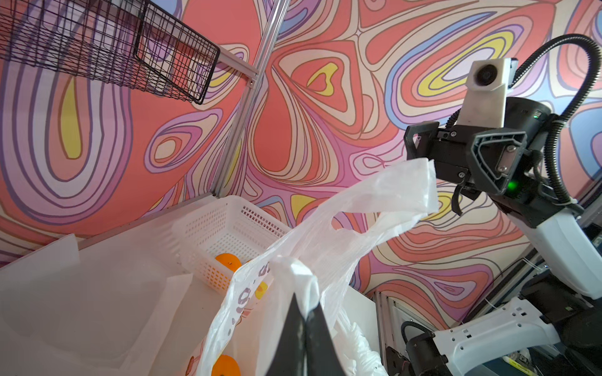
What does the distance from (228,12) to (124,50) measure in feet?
0.93

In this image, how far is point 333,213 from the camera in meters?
0.15

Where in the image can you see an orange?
(224, 365)

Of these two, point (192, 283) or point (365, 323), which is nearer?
point (192, 283)

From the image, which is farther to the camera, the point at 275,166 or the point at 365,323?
the point at 275,166

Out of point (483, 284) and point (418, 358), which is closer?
point (418, 358)

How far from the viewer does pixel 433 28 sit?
0.58m

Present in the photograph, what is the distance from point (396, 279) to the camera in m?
0.75

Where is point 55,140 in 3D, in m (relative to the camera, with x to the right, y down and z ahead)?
(-0.415, -0.070, 0.353)

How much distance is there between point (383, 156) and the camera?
67.3cm

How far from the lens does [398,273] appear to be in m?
0.74

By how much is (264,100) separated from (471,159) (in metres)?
0.67

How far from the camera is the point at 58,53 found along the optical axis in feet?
1.00

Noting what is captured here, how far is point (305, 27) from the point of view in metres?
0.67

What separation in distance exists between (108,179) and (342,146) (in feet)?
2.04

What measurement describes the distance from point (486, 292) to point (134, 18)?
1101 mm

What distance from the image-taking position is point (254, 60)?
70.6cm

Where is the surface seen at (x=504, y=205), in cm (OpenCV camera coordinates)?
(32.9, 3.2, 34.2)
